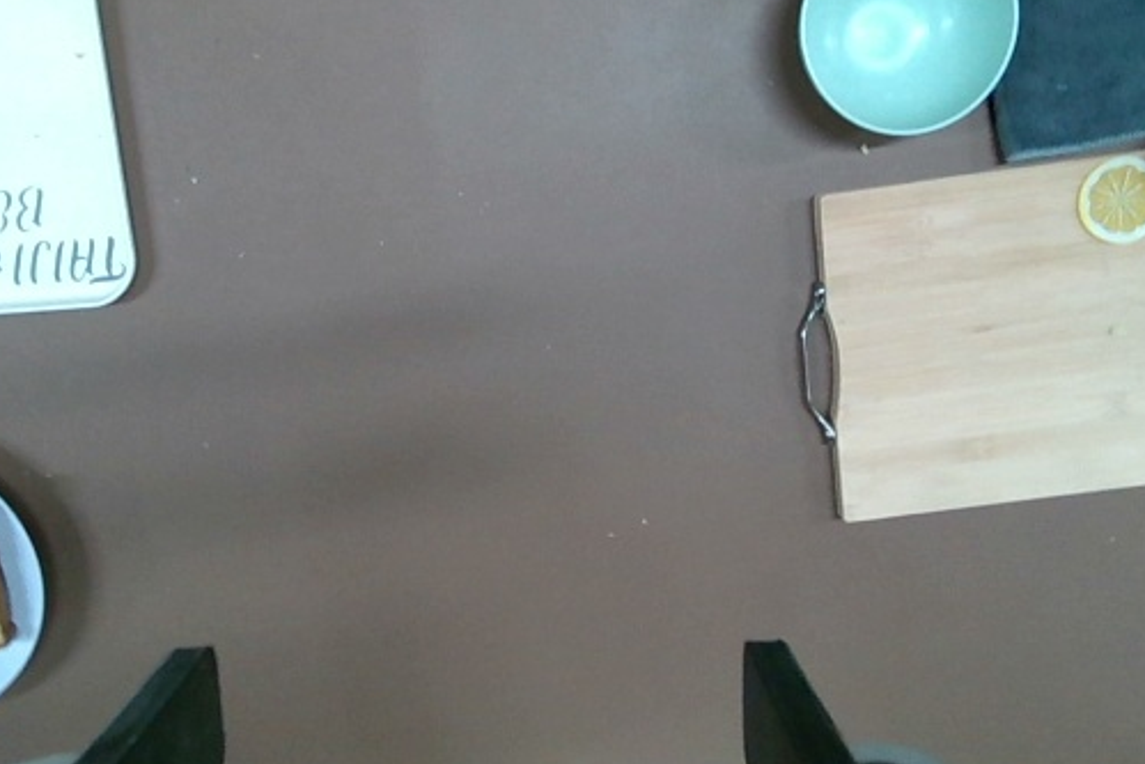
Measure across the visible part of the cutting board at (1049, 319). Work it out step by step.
Real size: about 23.6 cm
Edge pixels: (1032, 166), (1070, 494)
Apparent size = sqrt((1070 - 1032)^2 + (494 - 166)^2) = 330 px
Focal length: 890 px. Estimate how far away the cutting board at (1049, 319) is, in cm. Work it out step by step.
Distance = focal length * real size / apparent size = 890 * 23.6 / 330 = 63.6 cm
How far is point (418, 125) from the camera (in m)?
0.597
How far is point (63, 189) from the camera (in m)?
0.606
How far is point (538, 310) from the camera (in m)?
0.620
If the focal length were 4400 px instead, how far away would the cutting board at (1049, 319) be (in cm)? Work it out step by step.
Distance = focal length * real size / apparent size = 4400 * 23.6 / 330 = 314.7 cm
